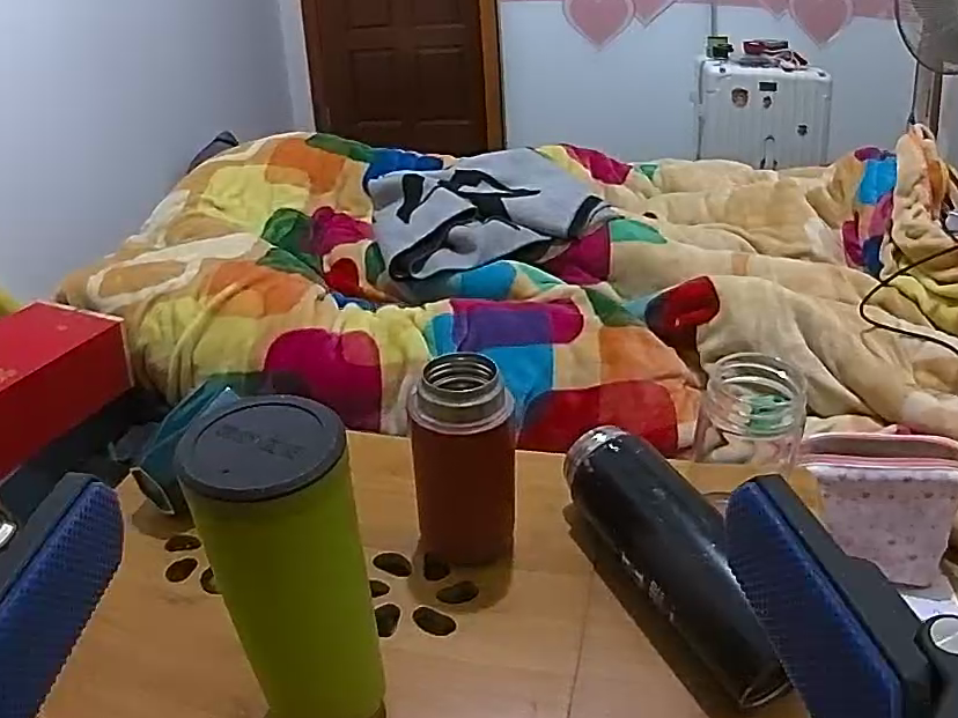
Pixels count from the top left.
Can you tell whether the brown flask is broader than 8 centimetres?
No.
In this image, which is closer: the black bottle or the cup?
The cup.
